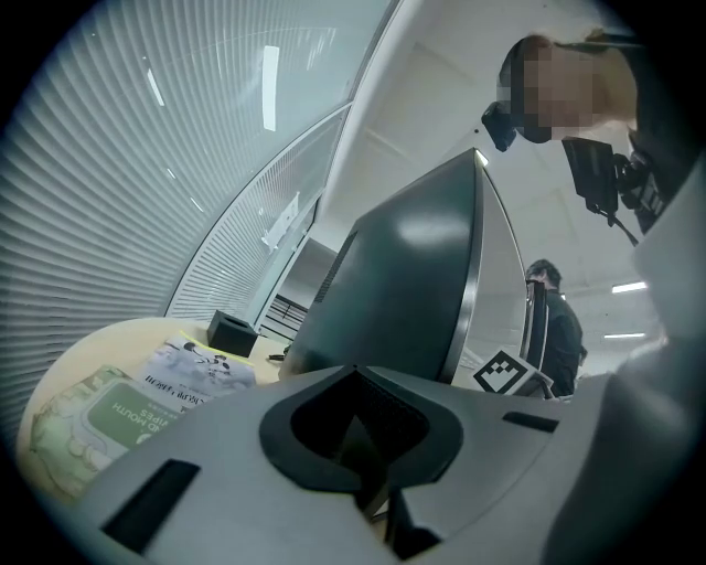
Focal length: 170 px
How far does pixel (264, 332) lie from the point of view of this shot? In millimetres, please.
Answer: About 3004mm.
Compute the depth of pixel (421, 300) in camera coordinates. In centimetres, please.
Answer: The depth is 14.4cm.
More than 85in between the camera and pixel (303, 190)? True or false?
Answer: false
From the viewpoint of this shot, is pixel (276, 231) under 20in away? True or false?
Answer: false
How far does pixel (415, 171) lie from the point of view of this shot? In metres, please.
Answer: Pixel (415, 171) sits about 2.285m away.
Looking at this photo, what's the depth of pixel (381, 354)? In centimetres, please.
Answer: It's roughly 14.5cm from the lens.
